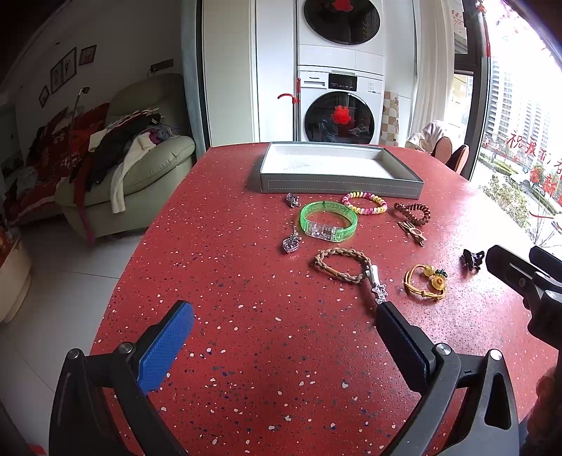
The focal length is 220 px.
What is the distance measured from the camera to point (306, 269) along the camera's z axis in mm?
222

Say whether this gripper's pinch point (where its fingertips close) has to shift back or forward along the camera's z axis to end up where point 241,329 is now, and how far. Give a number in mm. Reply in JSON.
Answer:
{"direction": "forward", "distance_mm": 40}

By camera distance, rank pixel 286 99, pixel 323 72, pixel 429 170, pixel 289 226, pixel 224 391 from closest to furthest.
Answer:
pixel 224 391, pixel 289 226, pixel 429 170, pixel 323 72, pixel 286 99

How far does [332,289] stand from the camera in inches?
7.91

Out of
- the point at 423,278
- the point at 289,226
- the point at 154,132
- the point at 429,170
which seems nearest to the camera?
the point at 423,278

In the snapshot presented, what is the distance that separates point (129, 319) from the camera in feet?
0.552

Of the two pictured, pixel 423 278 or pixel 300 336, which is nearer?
pixel 300 336

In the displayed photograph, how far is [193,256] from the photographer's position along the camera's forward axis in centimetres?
24.3

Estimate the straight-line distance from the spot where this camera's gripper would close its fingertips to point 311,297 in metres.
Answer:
0.071

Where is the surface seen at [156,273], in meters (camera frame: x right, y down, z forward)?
(-0.148, 0.039, 0.220)

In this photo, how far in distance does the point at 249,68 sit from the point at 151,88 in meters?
0.876

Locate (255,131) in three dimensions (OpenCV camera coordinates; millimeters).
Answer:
(-164, -651, 1173)

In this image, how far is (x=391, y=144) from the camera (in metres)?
1.400

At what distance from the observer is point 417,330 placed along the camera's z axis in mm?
75

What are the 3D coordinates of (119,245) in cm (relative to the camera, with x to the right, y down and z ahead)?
(-102.6, 3.5, 107.9)

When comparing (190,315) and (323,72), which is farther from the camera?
(323,72)

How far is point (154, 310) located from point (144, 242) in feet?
0.397

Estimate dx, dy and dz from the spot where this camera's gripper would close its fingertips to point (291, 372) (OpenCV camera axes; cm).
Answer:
(0.6, 6.4, 1.0)

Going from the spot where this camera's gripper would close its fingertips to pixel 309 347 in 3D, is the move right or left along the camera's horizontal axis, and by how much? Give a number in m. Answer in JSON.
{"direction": "right", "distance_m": 0.021}

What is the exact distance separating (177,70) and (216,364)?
7.008ft

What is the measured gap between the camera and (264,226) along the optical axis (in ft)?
0.921

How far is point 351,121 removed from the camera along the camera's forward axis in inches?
50.00

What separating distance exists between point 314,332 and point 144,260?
21.9 cm

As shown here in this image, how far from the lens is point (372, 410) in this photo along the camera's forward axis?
11.0 centimetres

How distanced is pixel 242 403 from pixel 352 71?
159.9cm

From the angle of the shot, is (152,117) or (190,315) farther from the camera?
(152,117)

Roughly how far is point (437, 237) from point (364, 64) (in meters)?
1.400
